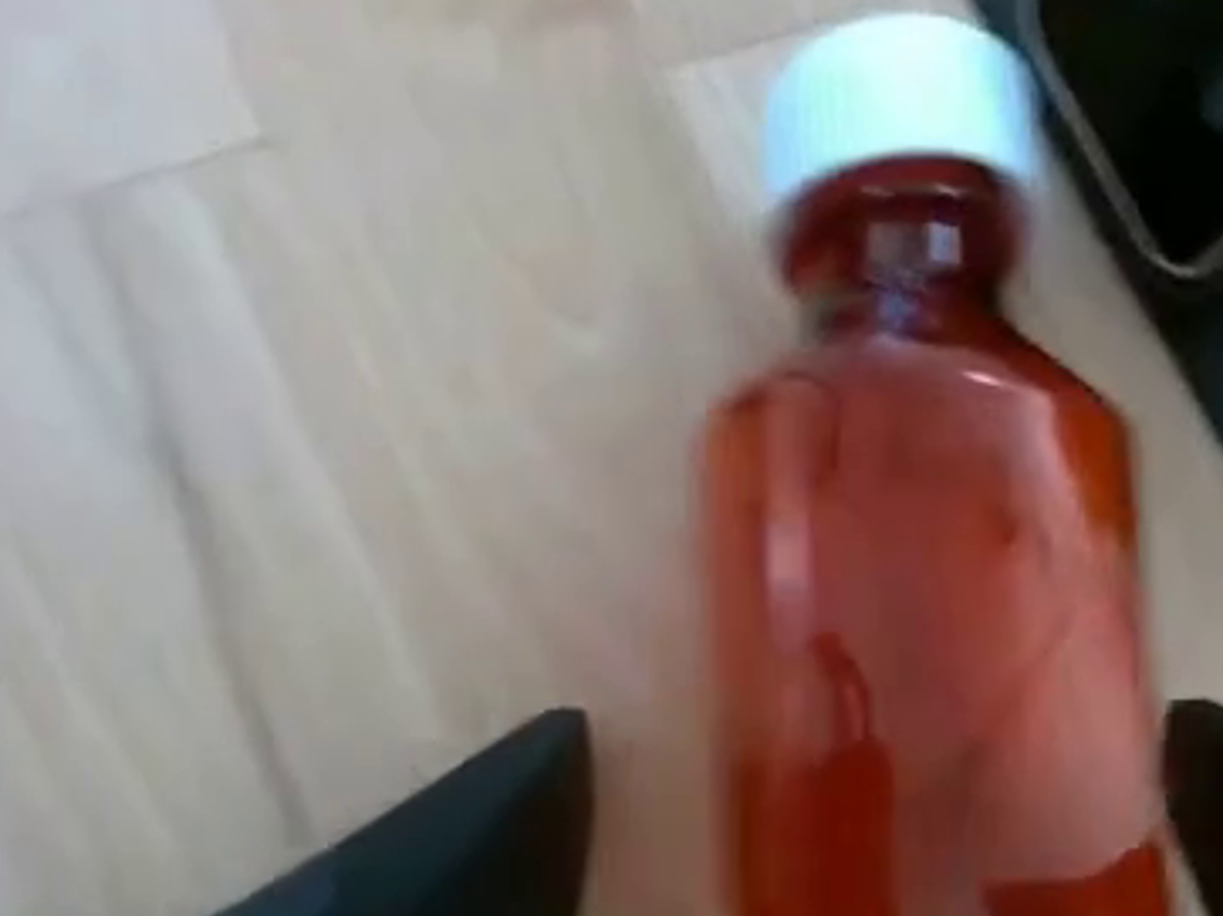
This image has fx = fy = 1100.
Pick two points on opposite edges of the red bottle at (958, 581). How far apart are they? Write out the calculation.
Actual span ≈ 4.0 cm
Edge pixels: (708, 589), (1140, 576)
Span in the image = sqrt((1140 - 708)^2 + (589 - 576)^2) = 432 px
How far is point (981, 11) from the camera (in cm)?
14.3
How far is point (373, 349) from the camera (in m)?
0.119
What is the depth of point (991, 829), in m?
0.088
